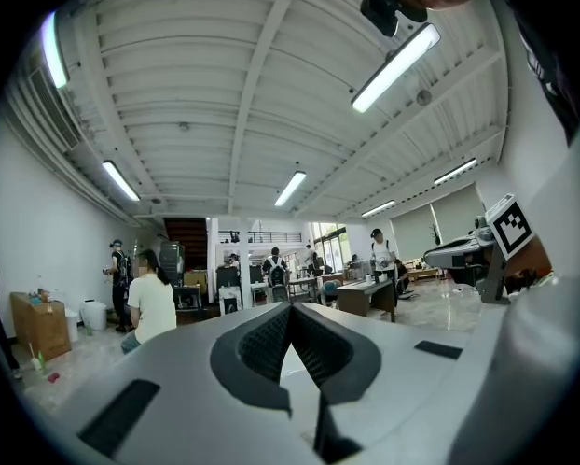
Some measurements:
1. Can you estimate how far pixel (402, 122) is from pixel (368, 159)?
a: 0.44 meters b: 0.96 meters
b: 0.96 meters
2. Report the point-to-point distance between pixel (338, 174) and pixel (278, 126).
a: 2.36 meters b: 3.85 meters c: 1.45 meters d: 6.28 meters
c: 1.45 meters
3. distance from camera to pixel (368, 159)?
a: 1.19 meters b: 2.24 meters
b: 2.24 meters
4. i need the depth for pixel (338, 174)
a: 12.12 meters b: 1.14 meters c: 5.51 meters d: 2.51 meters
d: 2.51 meters
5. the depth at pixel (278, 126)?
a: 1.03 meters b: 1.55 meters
b: 1.55 meters
